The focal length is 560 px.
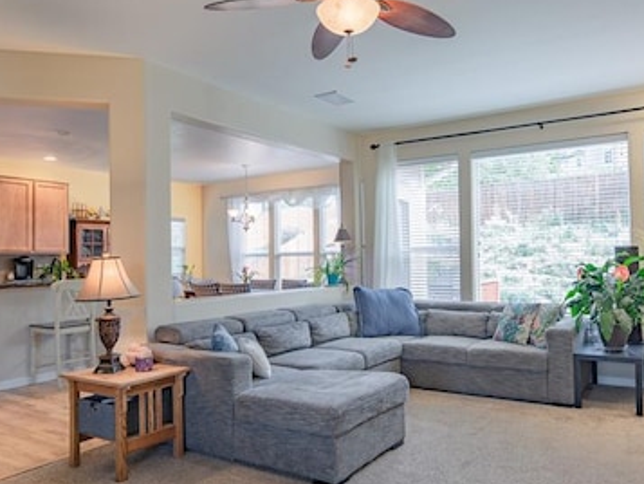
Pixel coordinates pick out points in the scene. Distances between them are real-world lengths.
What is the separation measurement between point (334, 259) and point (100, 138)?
2.98 metres

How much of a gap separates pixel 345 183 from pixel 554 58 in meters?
3.06

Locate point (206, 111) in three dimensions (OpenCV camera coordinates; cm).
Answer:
(-95, -108, 468)

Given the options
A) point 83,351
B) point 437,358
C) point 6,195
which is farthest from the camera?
point 6,195

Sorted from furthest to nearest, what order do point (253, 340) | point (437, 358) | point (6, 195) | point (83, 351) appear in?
1. point (6, 195)
2. point (83, 351)
3. point (437, 358)
4. point (253, 340)

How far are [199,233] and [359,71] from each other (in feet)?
22.4

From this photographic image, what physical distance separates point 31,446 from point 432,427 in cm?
277

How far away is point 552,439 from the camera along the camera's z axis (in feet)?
12.1

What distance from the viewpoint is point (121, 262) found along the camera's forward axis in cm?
387

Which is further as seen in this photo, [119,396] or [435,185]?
[435,185]

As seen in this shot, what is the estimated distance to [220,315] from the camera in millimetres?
4819

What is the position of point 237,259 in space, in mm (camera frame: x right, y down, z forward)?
(-1495, 306, 10061)

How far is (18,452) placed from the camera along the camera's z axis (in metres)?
3.78

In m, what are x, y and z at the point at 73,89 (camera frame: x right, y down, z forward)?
(-1.77, -1.09, 4.09)

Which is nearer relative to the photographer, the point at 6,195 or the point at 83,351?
the point at 83,351

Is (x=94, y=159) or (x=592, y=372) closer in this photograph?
(x=592, y=372)

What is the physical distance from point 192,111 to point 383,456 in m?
2.97

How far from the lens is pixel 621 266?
179 inches

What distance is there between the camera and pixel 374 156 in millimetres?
6614

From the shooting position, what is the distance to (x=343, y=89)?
16.3 ft

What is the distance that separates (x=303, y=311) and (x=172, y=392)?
2.00 meters

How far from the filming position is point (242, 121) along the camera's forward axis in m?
5.06

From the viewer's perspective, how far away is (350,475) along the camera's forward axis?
3140 mm
